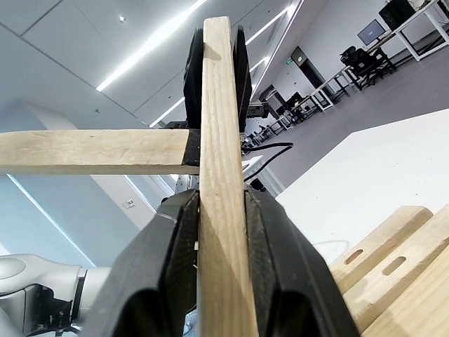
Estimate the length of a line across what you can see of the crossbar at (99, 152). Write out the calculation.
Real size ≈ 3.0 cm
Endpoints: (99, 130), (99, 174)
Size in the image = 174 − 130 = 44 px
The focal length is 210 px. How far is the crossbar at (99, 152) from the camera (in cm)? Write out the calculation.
Depth = focal length × real size / size in the image = 210 × 3.0 / 44 = 14.3 cm
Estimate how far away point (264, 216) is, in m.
0.072
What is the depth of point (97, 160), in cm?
13.7
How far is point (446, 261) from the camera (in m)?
0.175
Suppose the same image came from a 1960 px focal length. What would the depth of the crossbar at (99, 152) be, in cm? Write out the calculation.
Depth = focal length × real size / size in the image = 1960 × 3.0 / 44 = 133.6 cm
